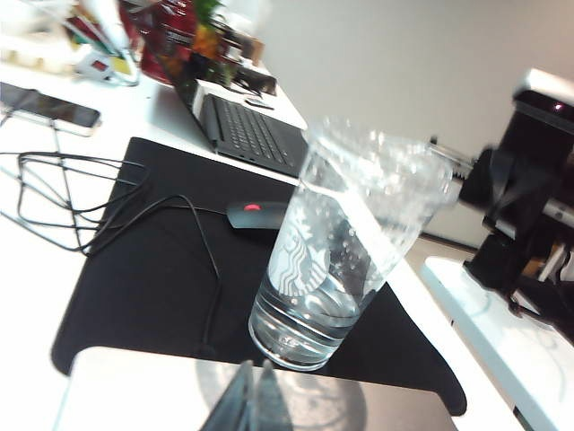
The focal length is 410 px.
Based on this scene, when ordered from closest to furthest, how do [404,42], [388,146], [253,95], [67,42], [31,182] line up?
[388,146] < [31,182] < [67,42] < [253,95] < [404,42]

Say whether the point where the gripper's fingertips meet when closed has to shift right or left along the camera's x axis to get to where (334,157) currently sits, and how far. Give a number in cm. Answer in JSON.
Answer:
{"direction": "right", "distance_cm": 3.0}

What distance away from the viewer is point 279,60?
76.13 inches

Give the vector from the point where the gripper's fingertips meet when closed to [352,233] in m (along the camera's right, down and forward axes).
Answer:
(0.040, -0.029, 0.122)

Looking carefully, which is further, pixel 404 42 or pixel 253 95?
pixel 404 42

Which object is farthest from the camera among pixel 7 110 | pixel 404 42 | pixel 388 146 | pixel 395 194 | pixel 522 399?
pixel 404 42

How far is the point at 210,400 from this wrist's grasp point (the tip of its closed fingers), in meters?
0.13

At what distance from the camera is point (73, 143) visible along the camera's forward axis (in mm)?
426

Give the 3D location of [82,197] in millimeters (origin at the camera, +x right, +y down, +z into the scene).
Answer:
(-180, -17, 347)

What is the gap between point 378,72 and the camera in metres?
2.05

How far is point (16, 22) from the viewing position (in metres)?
0.55

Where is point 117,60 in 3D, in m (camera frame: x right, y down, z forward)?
(-0.301, -0.266, 0.699)

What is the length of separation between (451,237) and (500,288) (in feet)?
8.13

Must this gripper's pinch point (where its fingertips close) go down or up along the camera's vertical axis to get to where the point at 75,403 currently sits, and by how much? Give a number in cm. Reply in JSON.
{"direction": "down", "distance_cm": 4.2}

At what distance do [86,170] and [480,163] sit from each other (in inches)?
14.90

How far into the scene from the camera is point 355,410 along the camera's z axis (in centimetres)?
23.9

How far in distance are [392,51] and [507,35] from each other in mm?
584

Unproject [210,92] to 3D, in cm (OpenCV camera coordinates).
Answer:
(-16.9, -25.0, 81.9)

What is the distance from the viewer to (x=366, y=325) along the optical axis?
0.34 metres

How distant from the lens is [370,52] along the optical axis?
1.99 meters

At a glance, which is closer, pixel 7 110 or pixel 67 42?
pixel 7 110

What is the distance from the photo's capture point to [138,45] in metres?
0.83

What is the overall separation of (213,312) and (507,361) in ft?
1.02

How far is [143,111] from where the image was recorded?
599 millimetres

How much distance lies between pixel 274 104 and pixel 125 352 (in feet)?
2.99

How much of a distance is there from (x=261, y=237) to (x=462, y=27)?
2.03 meters

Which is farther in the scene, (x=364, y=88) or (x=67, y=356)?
(x=364, y=88)
